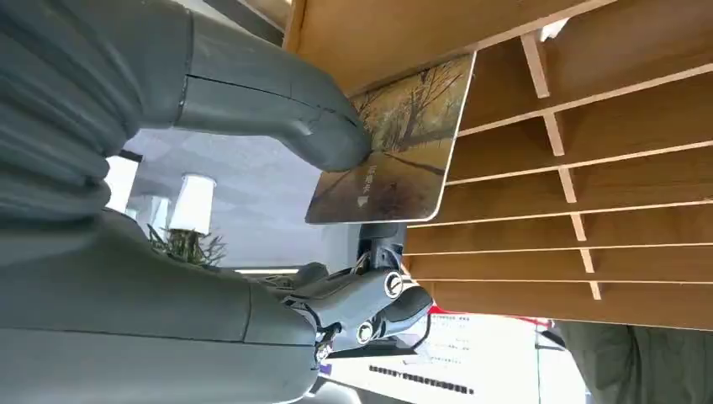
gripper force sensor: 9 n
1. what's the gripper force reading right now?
9 n
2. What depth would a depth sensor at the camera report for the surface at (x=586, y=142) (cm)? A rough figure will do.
13
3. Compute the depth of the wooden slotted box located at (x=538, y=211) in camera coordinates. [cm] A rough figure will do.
16
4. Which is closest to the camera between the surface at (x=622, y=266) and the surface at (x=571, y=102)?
surface at (x=571, y=102)
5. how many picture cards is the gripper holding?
just one
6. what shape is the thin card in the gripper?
rectangle with rounded corners
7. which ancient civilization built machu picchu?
the inca
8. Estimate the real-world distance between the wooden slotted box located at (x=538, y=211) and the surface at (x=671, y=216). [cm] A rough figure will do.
5
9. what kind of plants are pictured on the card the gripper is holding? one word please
trees
